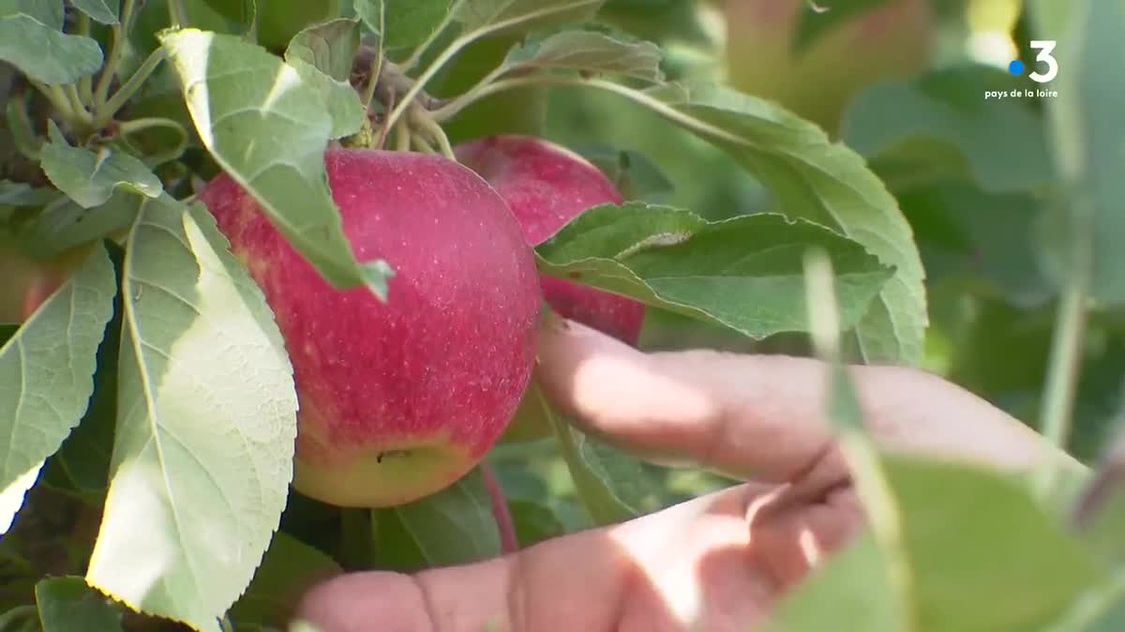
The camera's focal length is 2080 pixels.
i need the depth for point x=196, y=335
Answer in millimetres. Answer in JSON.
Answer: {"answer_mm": 397}
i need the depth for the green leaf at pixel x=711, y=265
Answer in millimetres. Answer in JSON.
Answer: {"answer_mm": 437}
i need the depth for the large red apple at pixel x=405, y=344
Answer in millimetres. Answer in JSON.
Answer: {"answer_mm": 405}
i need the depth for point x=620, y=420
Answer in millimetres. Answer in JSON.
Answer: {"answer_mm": 454}
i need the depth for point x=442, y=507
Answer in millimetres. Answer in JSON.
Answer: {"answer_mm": 480}
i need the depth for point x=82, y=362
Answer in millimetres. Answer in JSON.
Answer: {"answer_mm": 402}
